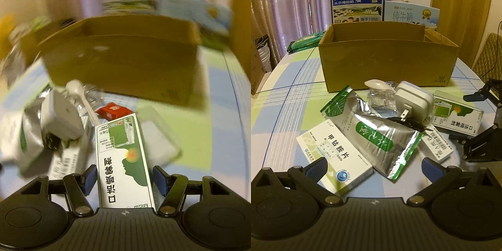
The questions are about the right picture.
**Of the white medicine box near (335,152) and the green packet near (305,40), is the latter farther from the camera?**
yes

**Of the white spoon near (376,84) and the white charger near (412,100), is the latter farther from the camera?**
no

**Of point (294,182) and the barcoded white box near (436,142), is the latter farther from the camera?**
yes

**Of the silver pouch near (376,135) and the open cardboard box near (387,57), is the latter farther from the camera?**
yes

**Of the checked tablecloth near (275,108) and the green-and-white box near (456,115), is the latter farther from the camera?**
no

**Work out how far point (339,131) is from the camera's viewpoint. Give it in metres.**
about 0.234 metres

